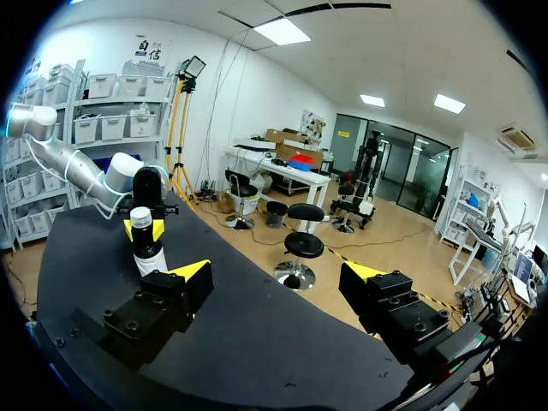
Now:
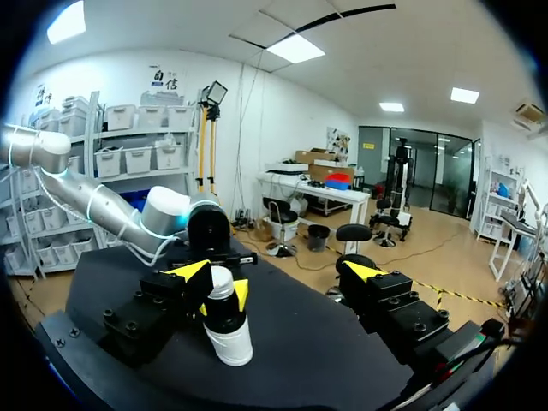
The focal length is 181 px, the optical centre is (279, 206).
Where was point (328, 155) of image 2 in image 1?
[300, 137]
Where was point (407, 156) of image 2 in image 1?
[377, 148]
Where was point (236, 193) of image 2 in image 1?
[203, 164]
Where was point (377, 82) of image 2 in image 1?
[360, 74]
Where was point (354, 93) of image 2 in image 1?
[335, 81]
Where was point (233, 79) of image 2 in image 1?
[216, 53]
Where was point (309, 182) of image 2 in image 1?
[272, 160]
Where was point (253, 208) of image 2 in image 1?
[219, 180]
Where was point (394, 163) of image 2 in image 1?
[363, 154]
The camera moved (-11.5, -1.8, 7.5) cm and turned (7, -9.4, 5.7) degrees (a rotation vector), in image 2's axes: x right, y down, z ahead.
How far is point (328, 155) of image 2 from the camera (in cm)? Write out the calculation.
In image 1: (300, 137)
Lens distortion: small
With the camera's turn undone = (300, 137) rotated by (-7, 9.4, -5.7) degrees = (324, 157)
Disparity in x = 324 - 328 = -4 px, too small to triangulate
Depth by eye ≈ 314.3 cm
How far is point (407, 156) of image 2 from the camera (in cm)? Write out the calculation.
In image 1: (377, 148)
Lens distortion: too large to triangulate
Depth by eye ≈ 204.4 cm
